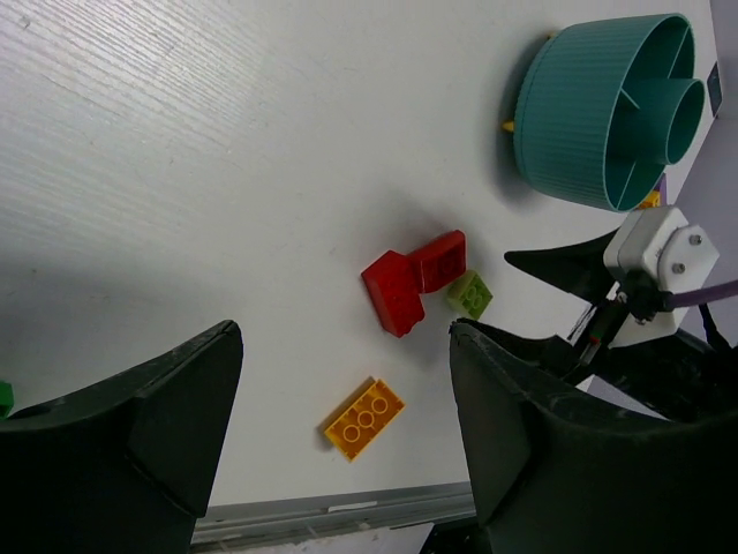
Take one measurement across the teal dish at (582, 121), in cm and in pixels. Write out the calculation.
Real span ≈ 14.7 cm
Opposite edges: (514, 113), (701, 113)
Span in pixels = 701 − 514 = 187 px
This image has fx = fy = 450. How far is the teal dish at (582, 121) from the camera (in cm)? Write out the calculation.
Distance = focal length × real span / span in pixels = 450 × 14.7 / 187 = 35.4 cm
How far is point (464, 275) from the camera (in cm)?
40.6
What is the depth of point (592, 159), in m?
0.33
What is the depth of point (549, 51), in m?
0.35
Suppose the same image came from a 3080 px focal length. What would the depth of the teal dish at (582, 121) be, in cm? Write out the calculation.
Distance = focal length × real span / span in pixels = 3080 × 14.7 / 187 = 242.1 cm
